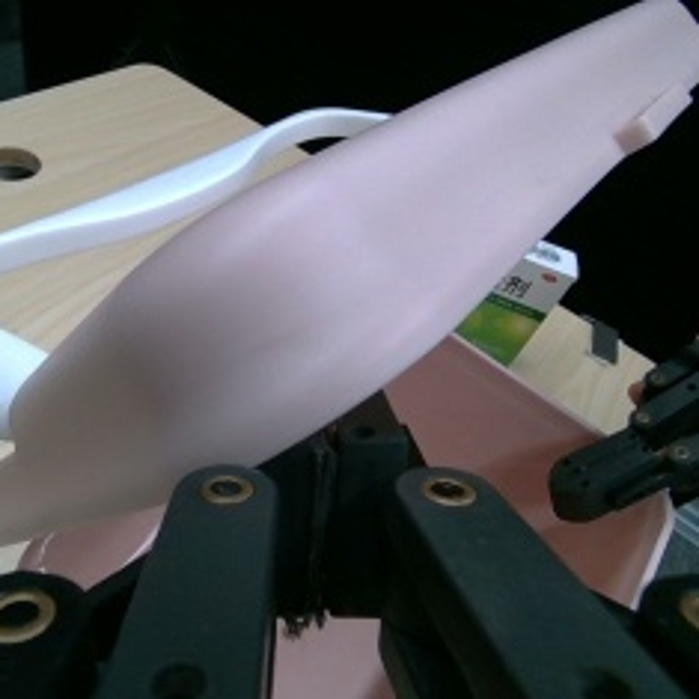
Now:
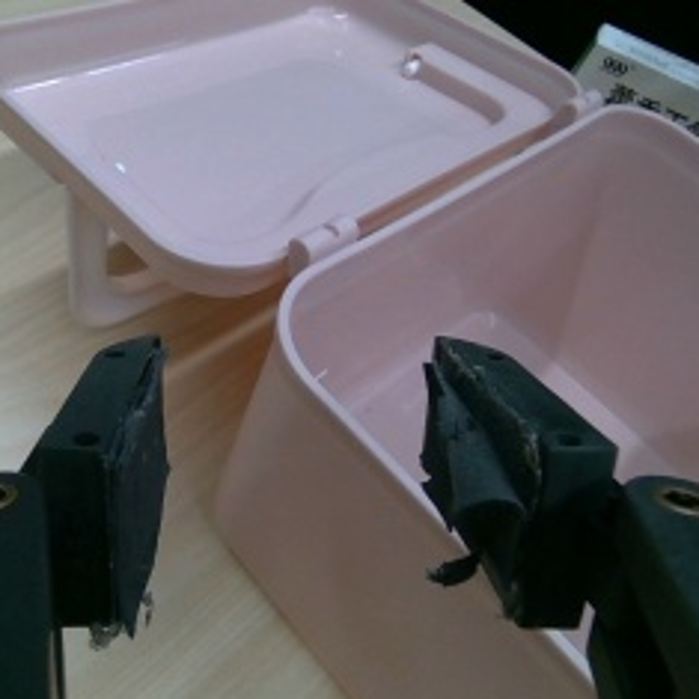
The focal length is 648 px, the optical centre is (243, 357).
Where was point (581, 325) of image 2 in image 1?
hidden
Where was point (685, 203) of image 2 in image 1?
[429, 367]
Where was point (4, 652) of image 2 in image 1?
on the gripper
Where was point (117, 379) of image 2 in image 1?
on the gripper
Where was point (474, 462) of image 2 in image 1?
on the gripper
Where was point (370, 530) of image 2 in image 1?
out of view
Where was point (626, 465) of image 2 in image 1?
hidden
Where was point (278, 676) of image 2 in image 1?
out of view
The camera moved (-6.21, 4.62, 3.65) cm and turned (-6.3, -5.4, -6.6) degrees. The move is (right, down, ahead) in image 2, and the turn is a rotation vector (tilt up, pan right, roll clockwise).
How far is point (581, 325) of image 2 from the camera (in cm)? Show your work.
Match in image 1: hidden, so can't triangulate
Depth ≈ 31.9 cm
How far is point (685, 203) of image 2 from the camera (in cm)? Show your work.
Match in image 1: (429, 367)
Lens distortion: small
Without the rotation = (429, 367) rotated by (6.3, 5.4, 6.6) degrees = (499, 321)
Disparity in x = 499 − 685 = -186 px
Pixels from centre = 499 − 243 = 256 px
Depth = (focal length × move right − pixels from centre × move ahead) ÷ disparity = (648 × (-6.21) − 256 × 3.65) ÷ (-186) = (-4024.08 − 934.4) ÷ (-186) = -4958.48 ÷ (-186) = 26.7 cm
